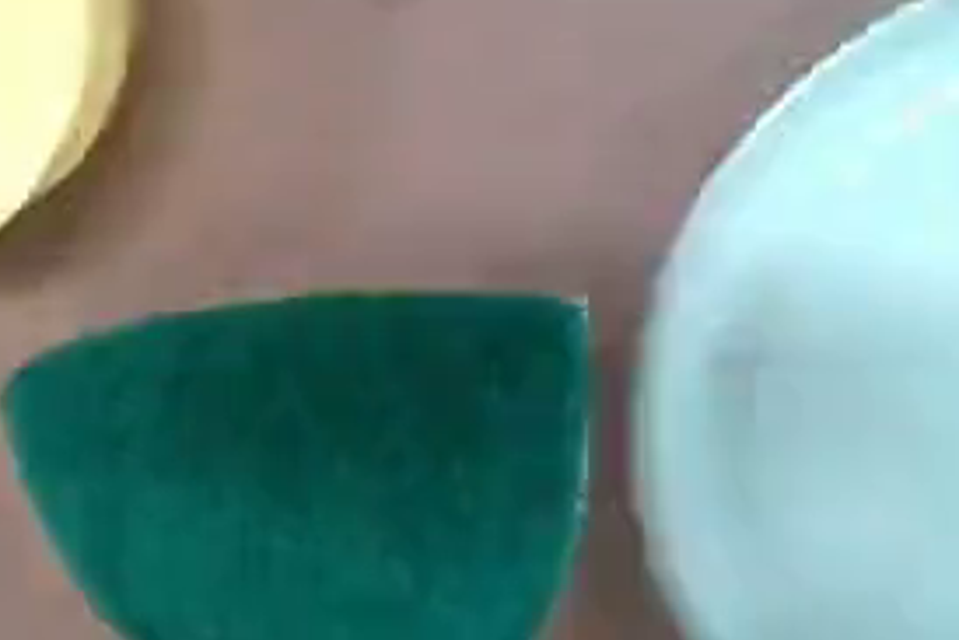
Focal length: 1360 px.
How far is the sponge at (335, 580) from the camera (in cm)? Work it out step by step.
True size ≈ 4.6 cm
Edge pixels: (75, 580), (565, 580)
Size in pixels = 565 - 75 = 490 px
Depth = focal length * true size / size in pixels = 1360 * 4.6 / 490 = 12.8 cm
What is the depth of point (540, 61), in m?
0.29
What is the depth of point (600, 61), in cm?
28.3
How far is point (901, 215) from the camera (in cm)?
27.3
